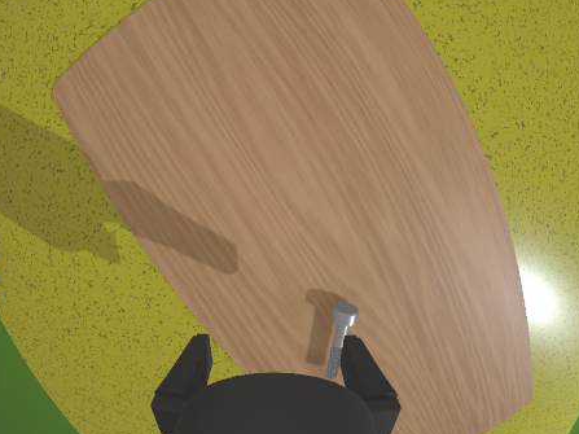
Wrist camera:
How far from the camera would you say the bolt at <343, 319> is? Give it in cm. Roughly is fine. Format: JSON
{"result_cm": 17}
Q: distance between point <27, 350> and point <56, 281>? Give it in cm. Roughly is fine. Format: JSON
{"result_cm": 10}
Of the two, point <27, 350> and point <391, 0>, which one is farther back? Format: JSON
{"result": "point <27, 350>"}
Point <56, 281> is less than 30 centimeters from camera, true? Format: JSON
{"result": true}
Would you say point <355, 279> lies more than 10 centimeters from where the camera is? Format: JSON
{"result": true}
